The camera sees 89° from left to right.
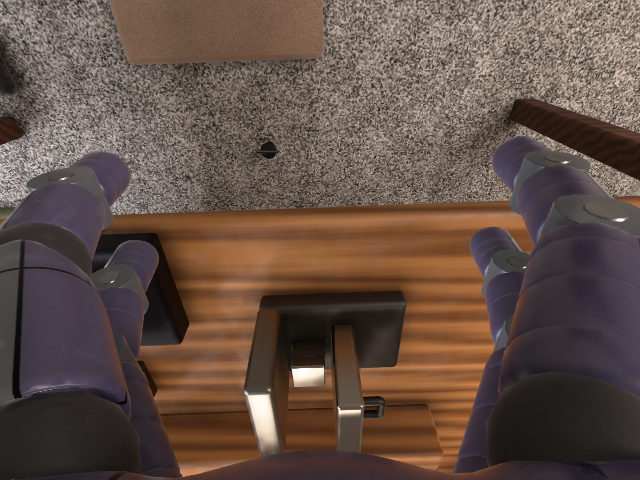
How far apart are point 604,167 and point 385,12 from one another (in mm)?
1027

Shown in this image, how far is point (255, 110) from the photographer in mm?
1111

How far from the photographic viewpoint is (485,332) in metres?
0.564

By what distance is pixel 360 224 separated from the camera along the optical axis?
0.438 meters

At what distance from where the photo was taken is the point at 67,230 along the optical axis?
0.284 feet

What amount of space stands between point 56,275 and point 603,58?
1501mm

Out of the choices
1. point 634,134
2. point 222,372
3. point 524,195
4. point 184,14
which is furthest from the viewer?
point 184,14

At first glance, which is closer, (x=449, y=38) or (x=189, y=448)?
(x=189, y=448)

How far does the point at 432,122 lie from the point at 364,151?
25.4 centimetres

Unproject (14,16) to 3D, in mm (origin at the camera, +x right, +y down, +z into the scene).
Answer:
(-892, -652, 951)

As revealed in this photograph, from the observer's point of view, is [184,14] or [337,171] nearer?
[184,14]

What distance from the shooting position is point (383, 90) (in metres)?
1.086

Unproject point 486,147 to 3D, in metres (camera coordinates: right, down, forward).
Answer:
(0.614, -0.341, 1.202)

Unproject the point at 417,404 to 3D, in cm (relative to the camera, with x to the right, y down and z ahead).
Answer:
(20.3, 34.2, 67.8)

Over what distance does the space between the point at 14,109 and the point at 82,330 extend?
1495mm

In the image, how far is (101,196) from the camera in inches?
4.59

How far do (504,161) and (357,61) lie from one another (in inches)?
41.53

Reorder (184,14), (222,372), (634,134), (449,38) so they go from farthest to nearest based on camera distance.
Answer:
1. (449,38)
2. (184,14)
3. (634,134)
4. (222,372)

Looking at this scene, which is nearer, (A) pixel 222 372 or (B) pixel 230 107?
(A) pixel 222 372

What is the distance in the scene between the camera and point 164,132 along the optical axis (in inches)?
45.01

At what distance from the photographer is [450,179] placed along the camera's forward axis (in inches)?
49.93

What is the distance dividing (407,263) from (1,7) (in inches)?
52.87

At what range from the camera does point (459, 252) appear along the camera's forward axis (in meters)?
0.468
